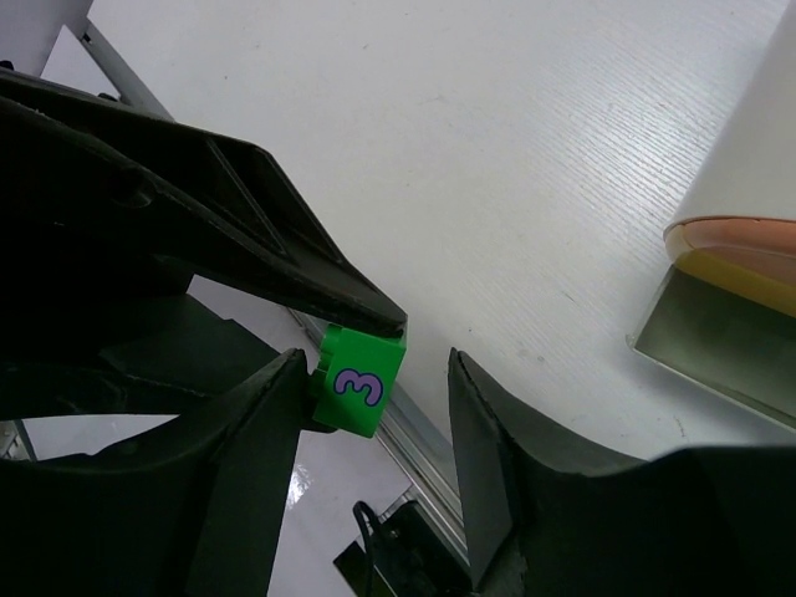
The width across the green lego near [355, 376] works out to twenty-three millimetres.
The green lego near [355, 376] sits one hundred forty-two millimetres from the camera.
